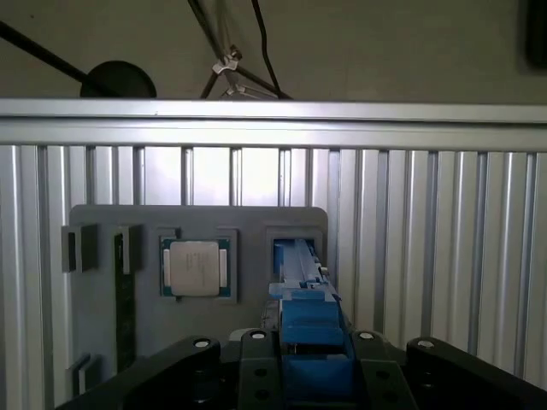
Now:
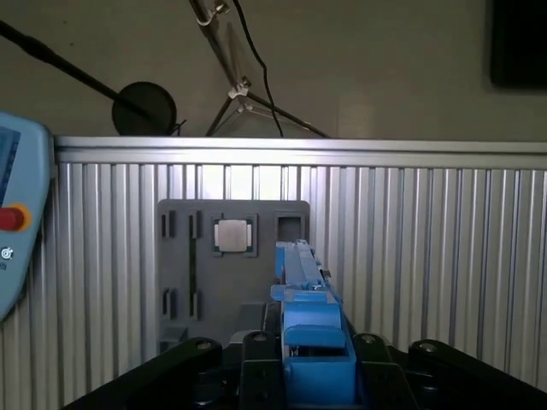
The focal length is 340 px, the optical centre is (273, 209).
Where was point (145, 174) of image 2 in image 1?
[49, 163]
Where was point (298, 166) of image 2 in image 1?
[308, 150]
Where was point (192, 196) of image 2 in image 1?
[130, 201]
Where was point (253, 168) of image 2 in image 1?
[231, 152]
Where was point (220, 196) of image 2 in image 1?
[177, 201]
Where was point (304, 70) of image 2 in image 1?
[307, 48]
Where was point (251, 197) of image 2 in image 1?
[229, 202]
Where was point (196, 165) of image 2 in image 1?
[134, 147]
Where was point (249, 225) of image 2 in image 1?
[223, 251]
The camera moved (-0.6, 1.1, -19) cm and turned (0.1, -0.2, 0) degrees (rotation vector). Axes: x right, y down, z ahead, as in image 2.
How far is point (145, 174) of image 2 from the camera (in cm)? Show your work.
In image 1: (49, 163)
Lens distortion: small
With the camera's turn undone = (49, 163) rotated by (-0.1, 0.2, 0) degrees = (51, 164)
Parallax in x = 51 - 145 = -94 px
Pixels from centre = 51 - 273 = -222 px
Depth = (focal length · move right - pixels from centre · move ahead) / parallax = (340 · (-0.6) - (-222) · (-19)) / (-94) = (-204 - 4218) / (-94) = -4422 / (-94) = 47.0 cm
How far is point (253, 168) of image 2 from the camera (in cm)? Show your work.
In image 1: (231, 152)
Lens distortion: small
With the camera's turn undone = (231, 152) rotated by (-0.1, 0.2, 0) degrees = (232, 153)
Parallax in x = 232 - 253 = -21 px
Pixels from centre = 232 - 273 = -41 px
Depth = (focal length · move right - pixels from centre · move ahead) / parallax = (340 · (-0.6) - (-41) · (-19)) / (-21) = (-204 - 779) / (-21) = -983 / (-21) = 46.8 cm
